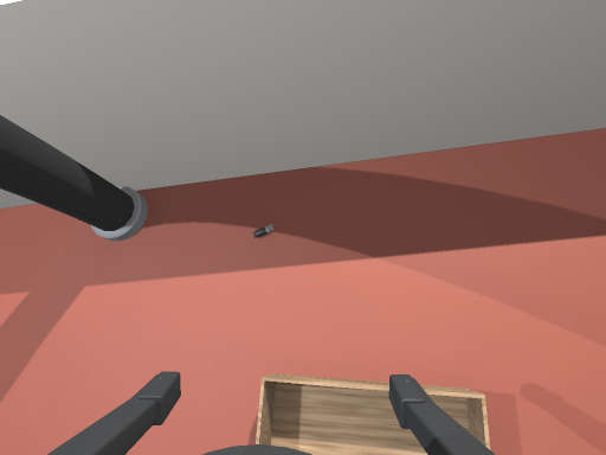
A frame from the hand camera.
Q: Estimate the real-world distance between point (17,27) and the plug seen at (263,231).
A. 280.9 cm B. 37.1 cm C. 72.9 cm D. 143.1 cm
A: B.
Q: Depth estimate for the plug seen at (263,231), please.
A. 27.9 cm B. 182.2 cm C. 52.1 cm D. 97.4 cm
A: C.
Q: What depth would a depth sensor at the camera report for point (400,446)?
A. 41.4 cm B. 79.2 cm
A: A.
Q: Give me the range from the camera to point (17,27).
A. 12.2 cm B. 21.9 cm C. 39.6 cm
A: C.
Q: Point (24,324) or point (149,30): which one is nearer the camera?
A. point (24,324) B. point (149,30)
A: B.
